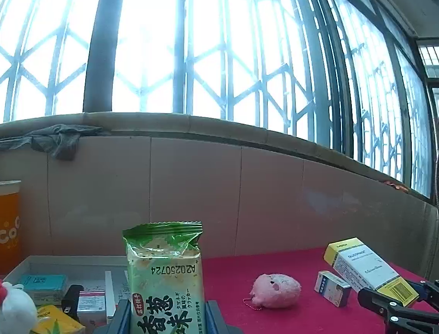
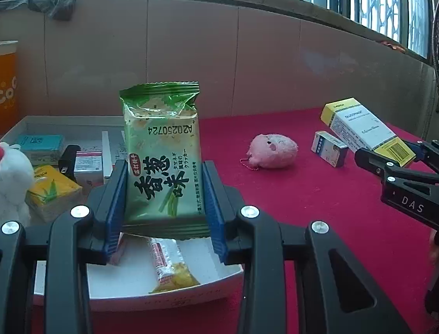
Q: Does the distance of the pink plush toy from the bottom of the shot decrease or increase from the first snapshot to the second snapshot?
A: Increase
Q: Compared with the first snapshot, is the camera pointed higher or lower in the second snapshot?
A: Lower
